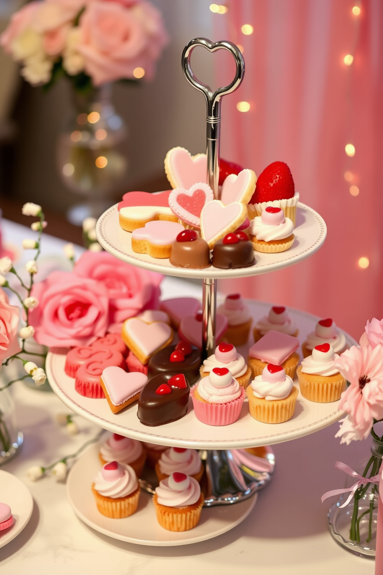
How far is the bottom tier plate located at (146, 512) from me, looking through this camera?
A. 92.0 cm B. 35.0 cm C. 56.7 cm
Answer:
A. 92.0 cm
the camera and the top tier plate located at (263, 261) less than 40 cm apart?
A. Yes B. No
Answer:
B. No
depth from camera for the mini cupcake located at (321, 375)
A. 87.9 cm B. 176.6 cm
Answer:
A. 87.9 cm
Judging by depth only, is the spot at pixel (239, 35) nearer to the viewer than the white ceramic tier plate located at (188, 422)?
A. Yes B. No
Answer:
B. No
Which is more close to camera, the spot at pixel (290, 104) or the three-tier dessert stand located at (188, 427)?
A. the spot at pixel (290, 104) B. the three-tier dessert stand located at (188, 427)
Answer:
B. the three-tier dessert stand located at (188, 427)
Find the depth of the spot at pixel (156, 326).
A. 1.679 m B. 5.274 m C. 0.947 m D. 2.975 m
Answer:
C. 0.947 m
